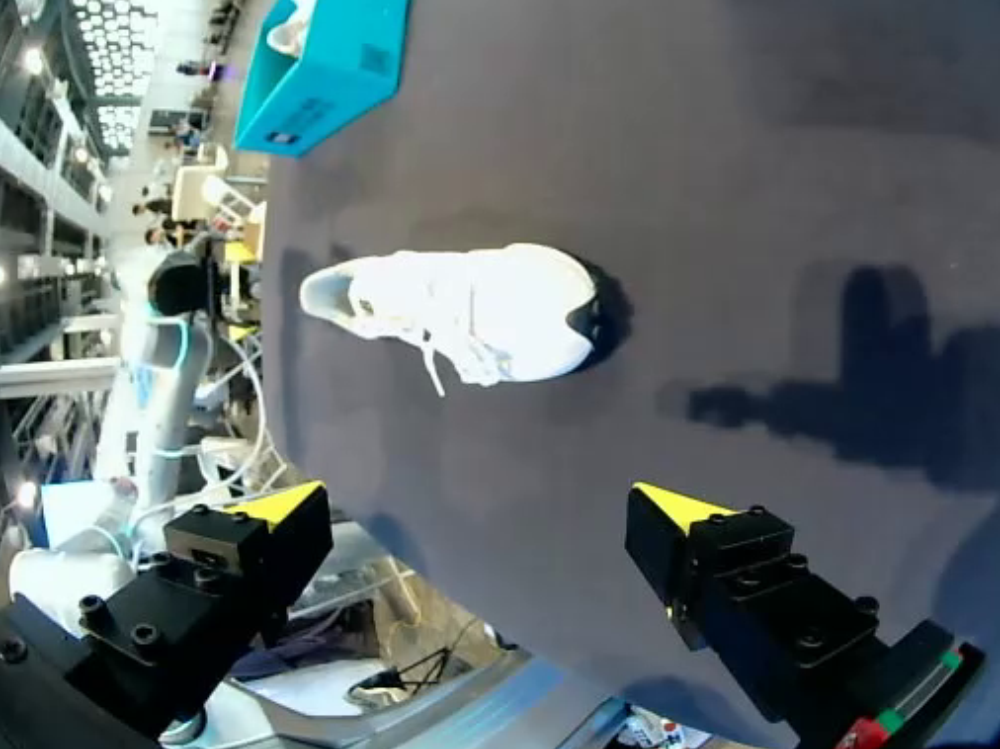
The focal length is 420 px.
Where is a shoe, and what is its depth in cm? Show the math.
Pixel: (463, 309)
Opposite edges: (451, 252), (459, 378)
Size in the image = √((459 − 451)² + (378 − 252)²) = 126 px
Actual size ≈ 9.3 cm
Distance = focal length × actual size / size in the image = 420 × 9.3 / 126 = 31.0 cm
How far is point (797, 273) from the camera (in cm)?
19.3
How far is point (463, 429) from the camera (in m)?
0.41
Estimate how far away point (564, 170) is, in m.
0.31
